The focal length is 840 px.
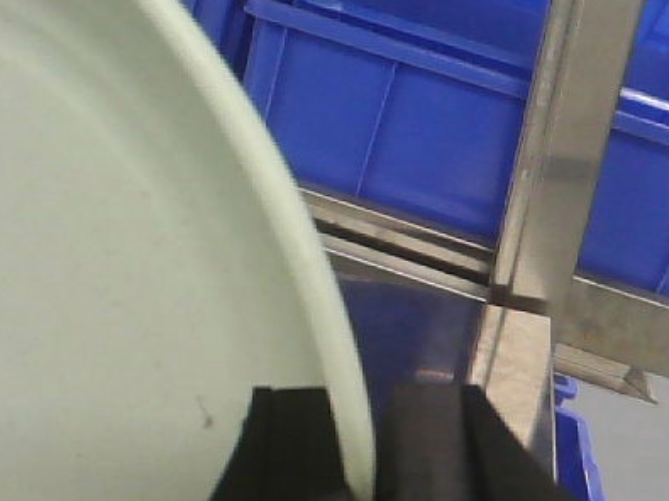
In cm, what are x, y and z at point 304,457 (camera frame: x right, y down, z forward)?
(-0.3, 2.4, 9.8)

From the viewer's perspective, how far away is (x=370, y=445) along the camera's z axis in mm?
101

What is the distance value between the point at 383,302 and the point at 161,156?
545 mm

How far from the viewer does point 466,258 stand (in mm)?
720

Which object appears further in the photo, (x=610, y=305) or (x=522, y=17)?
(x=522, y=17)

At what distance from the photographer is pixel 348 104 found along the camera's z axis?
28.63 inches

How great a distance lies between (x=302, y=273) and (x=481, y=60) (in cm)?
60.8

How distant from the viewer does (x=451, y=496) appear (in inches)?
3.61

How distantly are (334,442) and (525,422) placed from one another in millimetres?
463

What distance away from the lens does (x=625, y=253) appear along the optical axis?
28.22 inches

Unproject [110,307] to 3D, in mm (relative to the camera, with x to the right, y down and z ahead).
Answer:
(-38, 9, 143)

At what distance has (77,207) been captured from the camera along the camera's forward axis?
5.52 inches

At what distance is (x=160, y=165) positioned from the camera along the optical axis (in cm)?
13.1

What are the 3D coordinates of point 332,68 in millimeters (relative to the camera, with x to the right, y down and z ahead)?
(-2, -157, 716)

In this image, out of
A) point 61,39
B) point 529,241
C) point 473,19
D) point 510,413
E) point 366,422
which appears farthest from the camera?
point 473,19

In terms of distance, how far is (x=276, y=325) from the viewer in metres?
0.127

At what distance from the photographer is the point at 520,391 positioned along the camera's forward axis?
57.0 centimetres

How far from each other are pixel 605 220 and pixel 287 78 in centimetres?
30.1

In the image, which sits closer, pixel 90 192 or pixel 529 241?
pixel 90 192

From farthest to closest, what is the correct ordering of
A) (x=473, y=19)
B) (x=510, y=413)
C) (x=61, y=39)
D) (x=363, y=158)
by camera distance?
1. (x=473, y=19)
2. (x=363, y=158)
3. (x=510, y=413)
4. (x=61, y=39)

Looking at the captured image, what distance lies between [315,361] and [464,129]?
610 mm

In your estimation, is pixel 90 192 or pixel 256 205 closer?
pixel 256 205

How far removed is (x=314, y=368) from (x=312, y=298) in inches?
0.73
